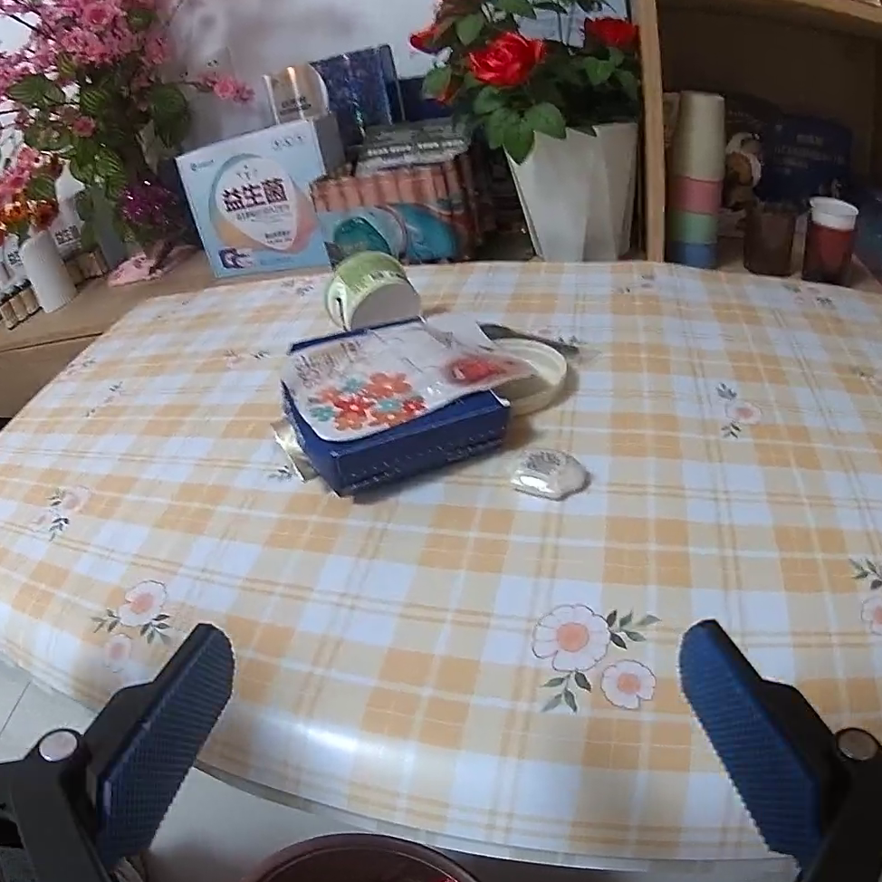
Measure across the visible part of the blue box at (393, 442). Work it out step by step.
Real span ~ 13.4 cm
Edges: (298, 439), (501, 446)
Span in the image = sqrt((501 - 298)**2 + (446 - 439)**2) = 203 px
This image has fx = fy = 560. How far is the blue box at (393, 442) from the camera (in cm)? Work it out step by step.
Depth = focal length * real span / span in the image = 560 * 13.4 / 203 = 37.0 cm
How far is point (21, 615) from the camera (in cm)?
31.8
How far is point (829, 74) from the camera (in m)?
0.564
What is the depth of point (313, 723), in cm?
24.9
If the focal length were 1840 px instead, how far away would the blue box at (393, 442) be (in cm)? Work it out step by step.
Depth = focal length * real span / span in the image = 1840 * 13.4 / 203 = 121.5 cm
